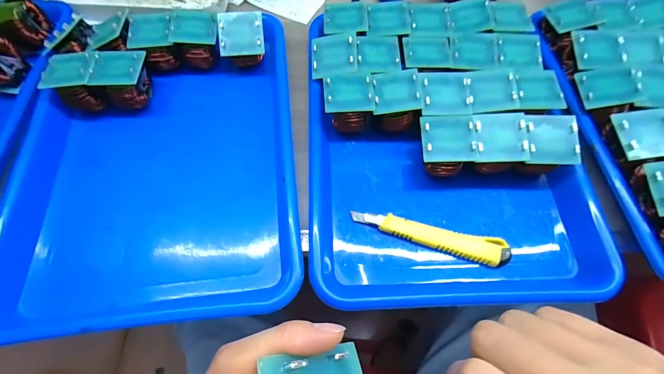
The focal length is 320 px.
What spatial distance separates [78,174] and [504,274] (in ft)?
1.349

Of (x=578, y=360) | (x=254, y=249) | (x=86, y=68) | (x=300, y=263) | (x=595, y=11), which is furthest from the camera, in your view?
(x=595, y=11)

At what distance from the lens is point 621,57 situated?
1.086 ft

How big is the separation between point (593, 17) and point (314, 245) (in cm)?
39.2

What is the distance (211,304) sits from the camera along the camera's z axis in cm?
25.6

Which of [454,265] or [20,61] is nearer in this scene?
[454,265]

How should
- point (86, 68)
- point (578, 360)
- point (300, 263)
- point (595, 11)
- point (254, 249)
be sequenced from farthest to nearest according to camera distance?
point (595, 11)
point (86, 68)
point (254, 249)
point (300, 263)
point (578, 360)

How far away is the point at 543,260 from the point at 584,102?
16.3cm

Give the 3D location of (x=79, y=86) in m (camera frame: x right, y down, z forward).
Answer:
(-0.249, -0.099, 0.319)

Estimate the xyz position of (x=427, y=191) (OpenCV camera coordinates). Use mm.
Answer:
(92, 4, 310)

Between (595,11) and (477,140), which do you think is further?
(595,11)

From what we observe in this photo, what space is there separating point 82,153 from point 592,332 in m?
0.419

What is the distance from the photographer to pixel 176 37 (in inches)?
13.25

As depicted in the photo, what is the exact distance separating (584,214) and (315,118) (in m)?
0.257

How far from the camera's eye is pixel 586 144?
314 mm

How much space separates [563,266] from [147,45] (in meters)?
0.452

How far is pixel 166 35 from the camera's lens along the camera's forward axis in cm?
33.7

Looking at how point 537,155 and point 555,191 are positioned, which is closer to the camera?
point 537,155

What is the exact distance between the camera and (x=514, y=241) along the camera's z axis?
0.289 meters

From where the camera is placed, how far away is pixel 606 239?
26.4 centimetres

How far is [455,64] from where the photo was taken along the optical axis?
326 mm

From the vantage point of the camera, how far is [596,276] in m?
0.262

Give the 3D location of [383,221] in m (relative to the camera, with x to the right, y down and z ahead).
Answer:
(0.046, 0.030, 0.288)
